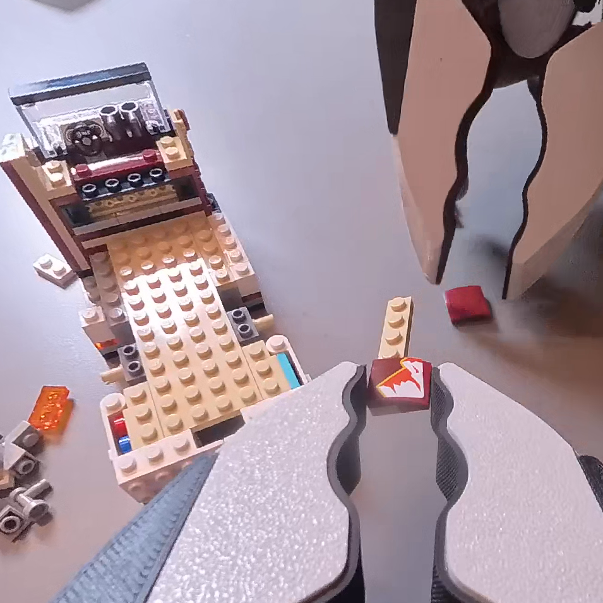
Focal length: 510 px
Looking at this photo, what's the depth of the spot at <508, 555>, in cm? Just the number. 6.4
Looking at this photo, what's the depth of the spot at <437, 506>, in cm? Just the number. 15.5
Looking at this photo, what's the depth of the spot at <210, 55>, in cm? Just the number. 37.4
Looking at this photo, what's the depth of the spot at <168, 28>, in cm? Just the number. 40.3
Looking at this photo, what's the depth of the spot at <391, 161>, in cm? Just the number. 28.6
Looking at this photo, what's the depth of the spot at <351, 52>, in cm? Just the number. 36.6
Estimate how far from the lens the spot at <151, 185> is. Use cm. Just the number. 22.0
